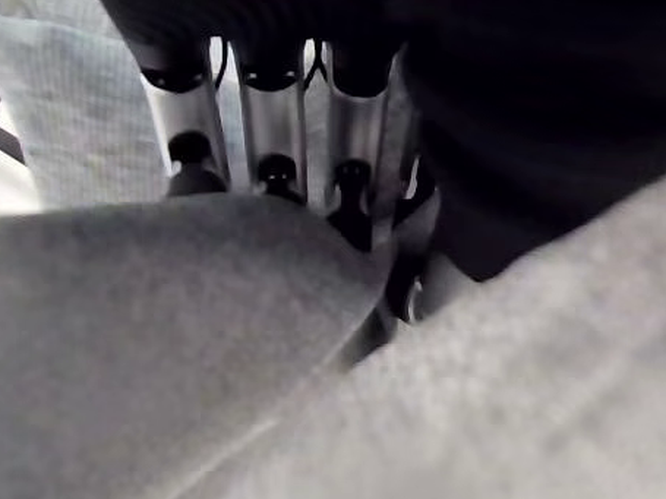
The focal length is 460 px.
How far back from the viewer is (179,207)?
75mm

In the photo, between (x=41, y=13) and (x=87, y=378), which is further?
(x=41, y=13)

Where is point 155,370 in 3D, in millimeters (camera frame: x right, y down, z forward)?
(-26, 18, 65)

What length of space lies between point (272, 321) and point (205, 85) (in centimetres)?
4.8

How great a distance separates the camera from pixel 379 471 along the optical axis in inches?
2.51

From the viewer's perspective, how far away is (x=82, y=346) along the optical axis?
0.06m

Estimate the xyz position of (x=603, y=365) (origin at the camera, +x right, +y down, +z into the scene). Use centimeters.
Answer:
(3.6, 1.6, 6.5)

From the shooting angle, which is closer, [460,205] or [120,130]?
[460,205]

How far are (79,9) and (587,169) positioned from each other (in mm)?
133

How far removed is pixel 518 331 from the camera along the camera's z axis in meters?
0.07

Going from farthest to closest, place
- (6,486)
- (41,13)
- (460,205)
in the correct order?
(41,13) → (460,205) → (6,486)

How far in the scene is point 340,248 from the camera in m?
0.09

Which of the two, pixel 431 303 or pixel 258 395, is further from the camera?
pixel 431 303

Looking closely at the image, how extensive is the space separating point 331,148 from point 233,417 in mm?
59

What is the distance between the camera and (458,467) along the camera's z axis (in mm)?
62

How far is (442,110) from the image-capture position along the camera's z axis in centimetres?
7.2

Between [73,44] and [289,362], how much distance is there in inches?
4.33

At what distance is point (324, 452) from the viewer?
2.64 inches

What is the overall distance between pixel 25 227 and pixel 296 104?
0.06m

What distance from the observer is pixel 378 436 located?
6.7cm

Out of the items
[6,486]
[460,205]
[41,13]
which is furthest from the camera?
[41,13]

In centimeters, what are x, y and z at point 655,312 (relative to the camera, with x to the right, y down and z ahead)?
(4.3, 0.8, 6.5)

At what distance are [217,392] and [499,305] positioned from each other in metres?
0.04
